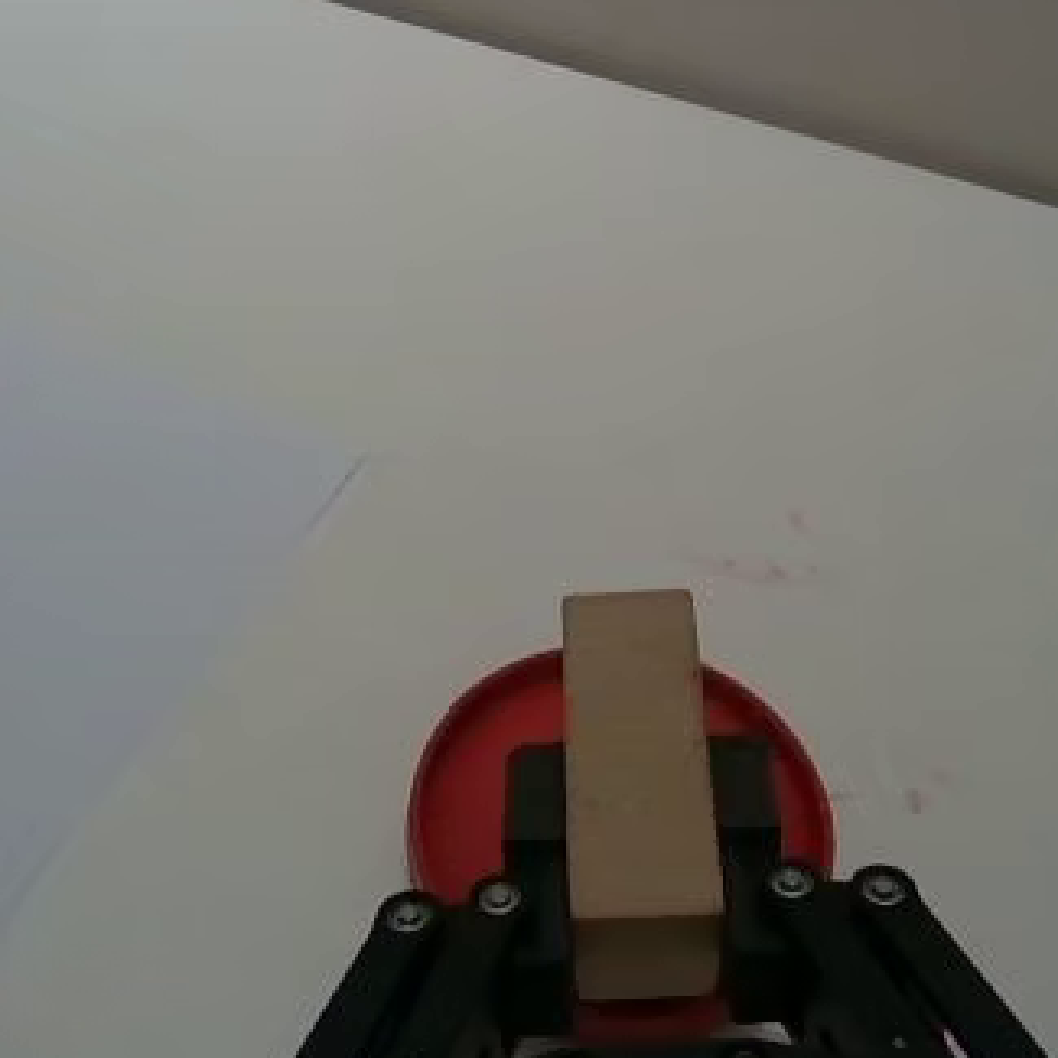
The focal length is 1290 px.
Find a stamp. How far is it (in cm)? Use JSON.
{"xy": [639, 792], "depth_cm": 16.0}
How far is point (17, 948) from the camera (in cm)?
18.8
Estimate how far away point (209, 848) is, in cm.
20.4
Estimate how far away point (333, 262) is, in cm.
32.3
